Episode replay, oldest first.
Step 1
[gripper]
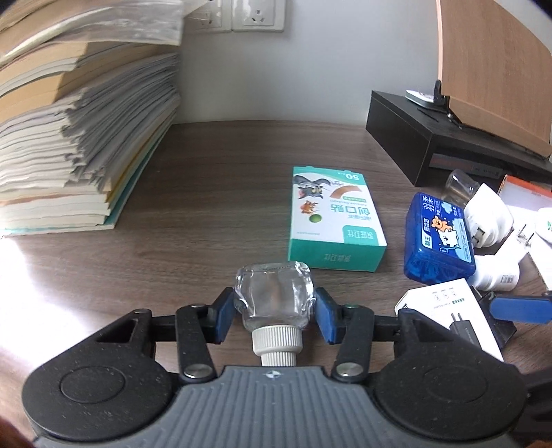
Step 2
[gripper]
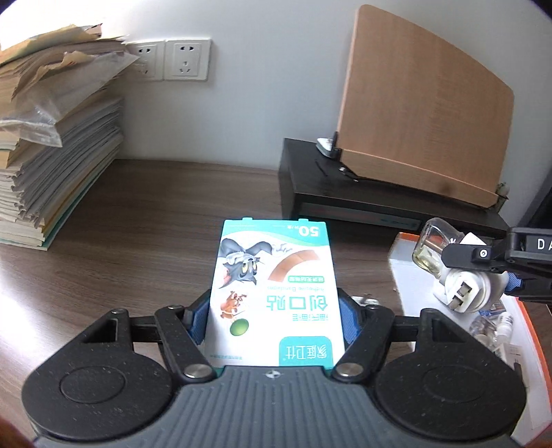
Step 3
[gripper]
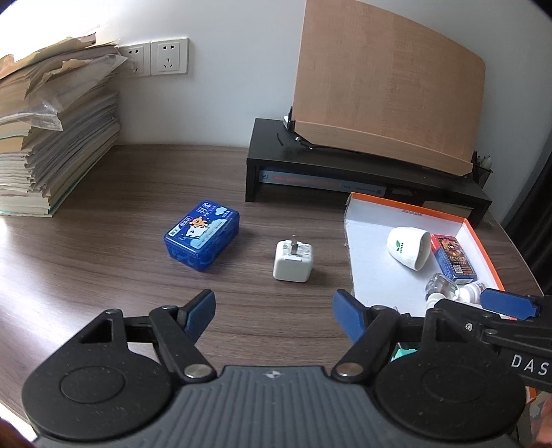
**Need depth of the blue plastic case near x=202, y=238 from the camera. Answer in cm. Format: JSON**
{"estimate_cm": 28.5}

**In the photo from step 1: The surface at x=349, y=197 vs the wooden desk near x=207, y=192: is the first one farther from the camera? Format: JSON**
{"estimate": false}

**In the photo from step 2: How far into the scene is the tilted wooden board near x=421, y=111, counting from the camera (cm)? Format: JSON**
{"estimate_cm": 32.1}

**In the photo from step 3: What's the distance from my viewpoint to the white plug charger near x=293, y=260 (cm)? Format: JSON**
{"estimate_cm": 26.8}

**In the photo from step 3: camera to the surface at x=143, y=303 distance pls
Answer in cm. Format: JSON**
{"estimate_cm": 24.8}

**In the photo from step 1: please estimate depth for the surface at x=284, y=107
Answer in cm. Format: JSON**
{"estimate_cm": 42.1}

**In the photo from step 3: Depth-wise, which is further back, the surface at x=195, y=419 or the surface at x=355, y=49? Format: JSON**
{"estimate": "surface at x=355, y=49"}

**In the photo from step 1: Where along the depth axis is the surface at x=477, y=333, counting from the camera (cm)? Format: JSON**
{"estimate_cm": 12.0}

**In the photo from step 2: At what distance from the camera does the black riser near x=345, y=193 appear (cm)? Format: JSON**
{"estimate_cm": 32.7}

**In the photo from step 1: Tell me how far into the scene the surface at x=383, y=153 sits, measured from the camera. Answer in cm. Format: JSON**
{"estimate_cm": 35.0}

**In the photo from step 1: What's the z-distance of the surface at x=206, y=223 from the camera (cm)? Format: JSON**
{"estimate_cm": 22.6}

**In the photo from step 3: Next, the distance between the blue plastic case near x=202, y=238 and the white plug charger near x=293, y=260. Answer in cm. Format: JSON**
{"estimate_cm": 10.7}

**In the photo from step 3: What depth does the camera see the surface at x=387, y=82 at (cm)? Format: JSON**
{"estimate_cm": 34.7}

